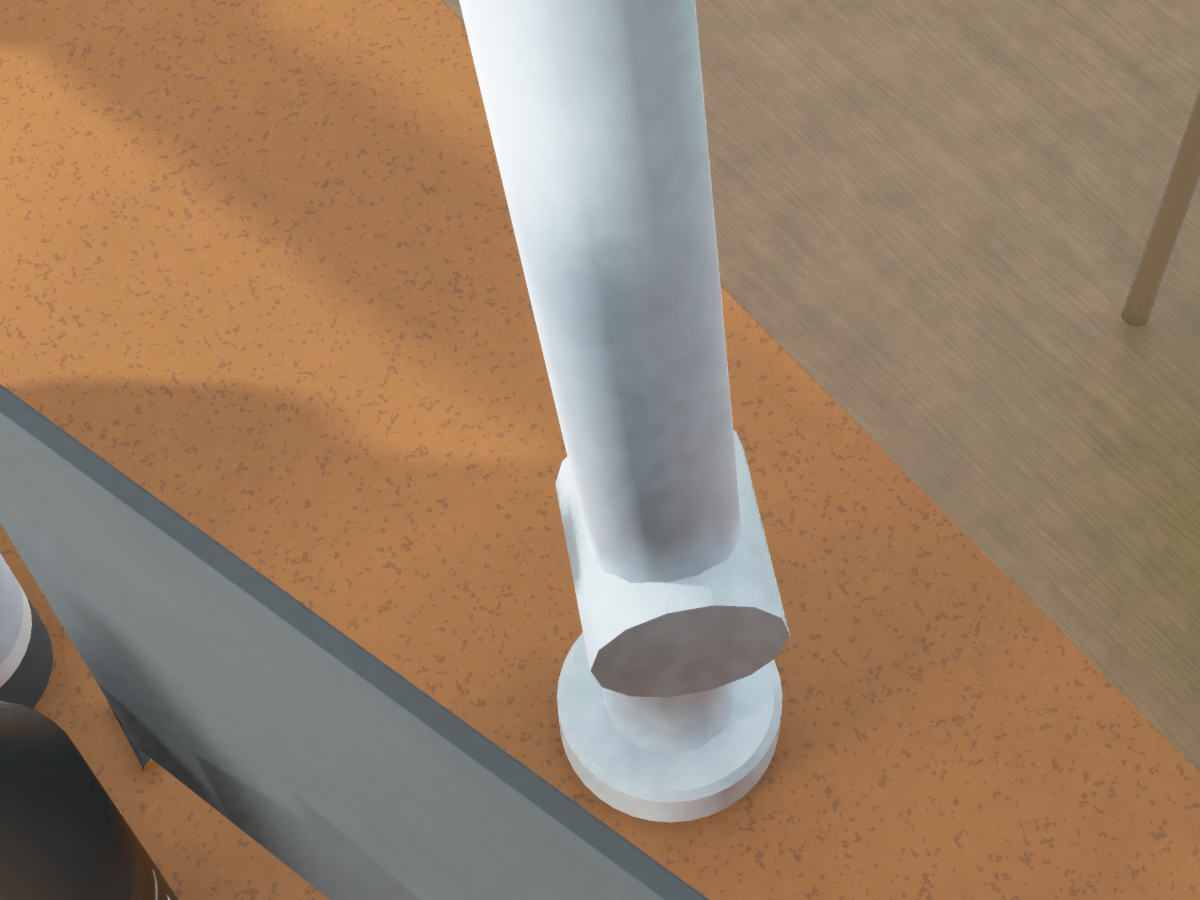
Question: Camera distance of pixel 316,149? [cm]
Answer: Roughly 119.1cm.

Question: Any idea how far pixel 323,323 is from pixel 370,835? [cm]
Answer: Roughly 51.4cm.

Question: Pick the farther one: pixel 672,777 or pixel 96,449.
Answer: Pixel 96,449.

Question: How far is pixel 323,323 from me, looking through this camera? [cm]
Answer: Roughly 112.5cm.

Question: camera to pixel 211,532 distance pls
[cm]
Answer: Roughly 105.6cm.

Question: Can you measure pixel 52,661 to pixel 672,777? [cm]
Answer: Roughly 33.3cm.

